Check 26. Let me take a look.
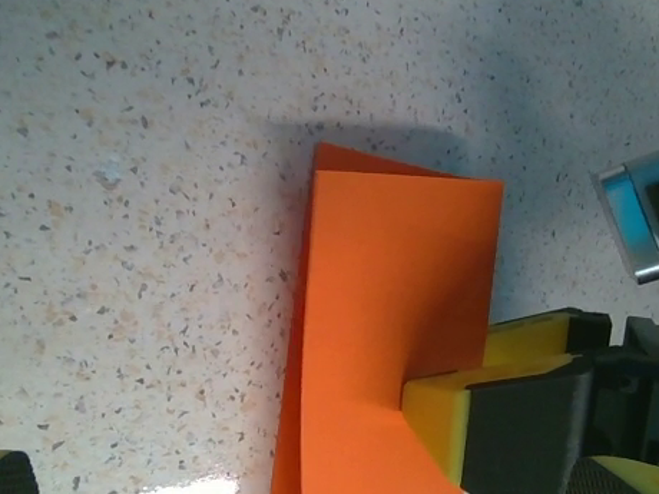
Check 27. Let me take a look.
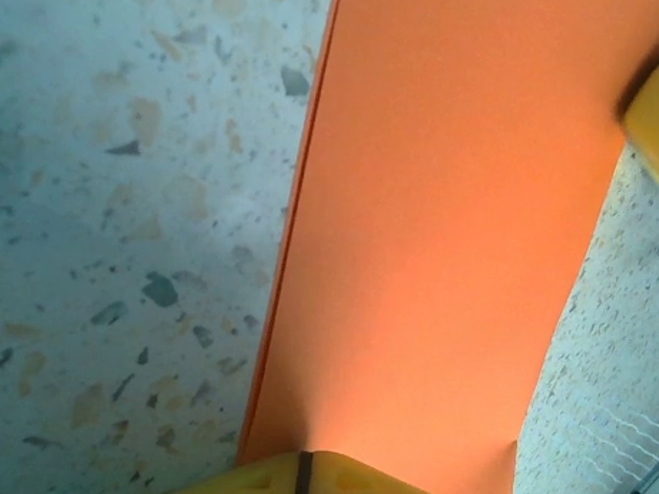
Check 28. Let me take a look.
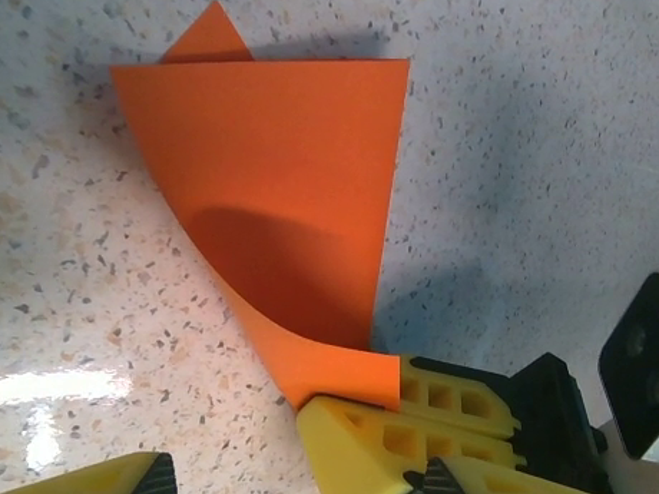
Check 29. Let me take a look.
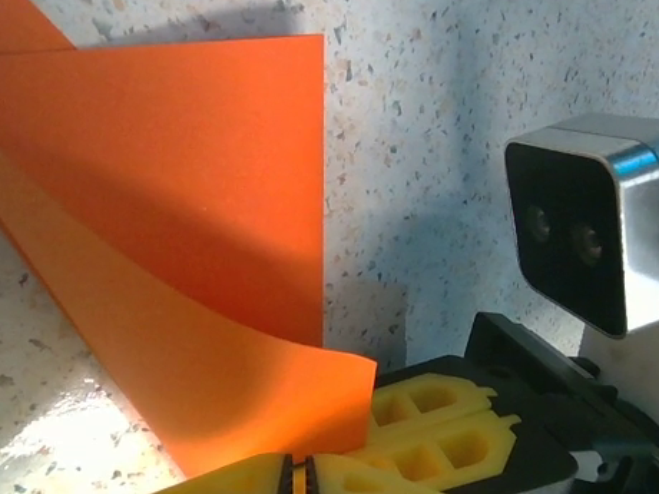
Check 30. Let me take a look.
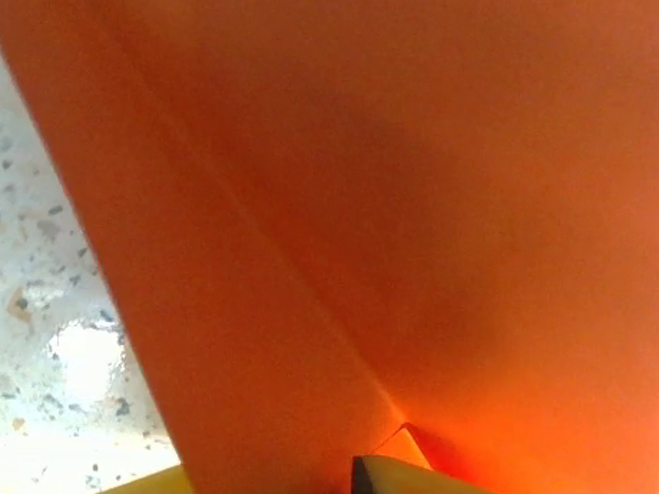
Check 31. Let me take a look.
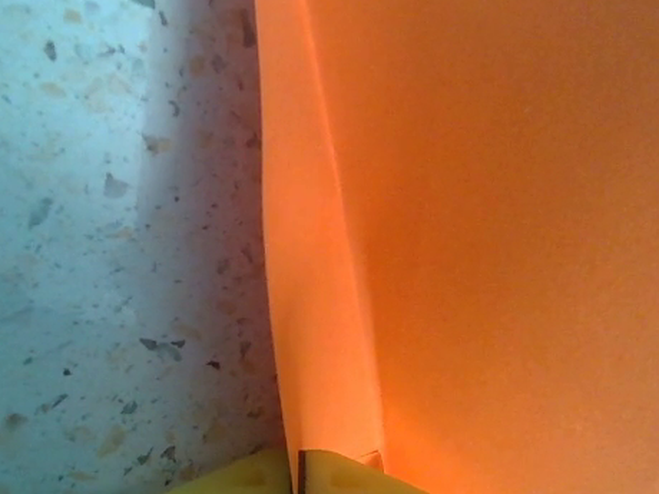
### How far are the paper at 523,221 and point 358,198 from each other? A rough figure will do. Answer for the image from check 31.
about 3 cm

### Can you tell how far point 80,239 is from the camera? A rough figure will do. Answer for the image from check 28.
about 12 cm

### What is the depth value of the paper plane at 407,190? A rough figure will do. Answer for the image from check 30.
about 9 cm

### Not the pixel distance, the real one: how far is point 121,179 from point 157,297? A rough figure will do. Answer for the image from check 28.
about 3 cm

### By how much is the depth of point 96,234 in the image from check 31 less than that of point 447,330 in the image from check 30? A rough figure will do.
4 cm

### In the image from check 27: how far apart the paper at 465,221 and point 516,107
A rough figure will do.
about 2 cm

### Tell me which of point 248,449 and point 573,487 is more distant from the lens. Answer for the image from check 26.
point 248,449

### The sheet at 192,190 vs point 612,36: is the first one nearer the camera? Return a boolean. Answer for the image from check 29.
true

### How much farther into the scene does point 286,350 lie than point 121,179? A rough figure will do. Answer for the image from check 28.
about 4 cm

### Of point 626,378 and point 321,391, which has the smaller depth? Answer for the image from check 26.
point 626,378

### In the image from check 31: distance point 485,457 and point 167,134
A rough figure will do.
about 8 cm

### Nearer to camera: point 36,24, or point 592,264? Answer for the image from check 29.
point 36,24

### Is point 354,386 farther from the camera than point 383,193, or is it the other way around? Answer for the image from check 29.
point 383,193

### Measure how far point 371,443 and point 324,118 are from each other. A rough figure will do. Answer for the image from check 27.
about 7 cm

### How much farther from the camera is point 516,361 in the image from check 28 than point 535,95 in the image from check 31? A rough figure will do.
24 cm

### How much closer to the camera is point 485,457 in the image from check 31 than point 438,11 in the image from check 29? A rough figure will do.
5 cm

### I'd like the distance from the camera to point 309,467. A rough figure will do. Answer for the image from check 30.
about 9 cm

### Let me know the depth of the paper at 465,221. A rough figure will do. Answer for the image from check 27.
about 10 cm

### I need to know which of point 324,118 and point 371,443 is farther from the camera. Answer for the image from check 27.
point 371,443

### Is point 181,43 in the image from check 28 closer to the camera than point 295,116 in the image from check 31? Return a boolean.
false

